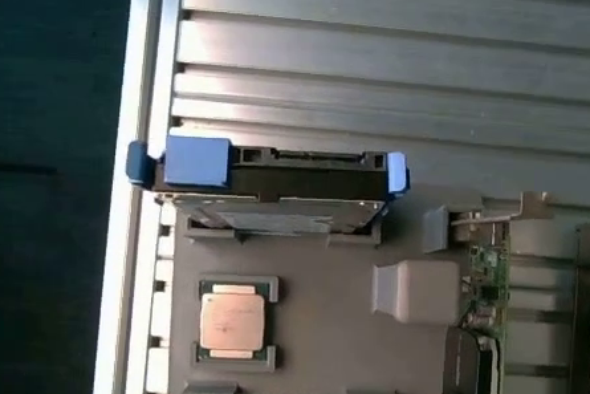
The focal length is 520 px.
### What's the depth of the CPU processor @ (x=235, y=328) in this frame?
35.1 cm.

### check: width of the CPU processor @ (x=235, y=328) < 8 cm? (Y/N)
Y.

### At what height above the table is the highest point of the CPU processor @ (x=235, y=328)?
2.5 cm.

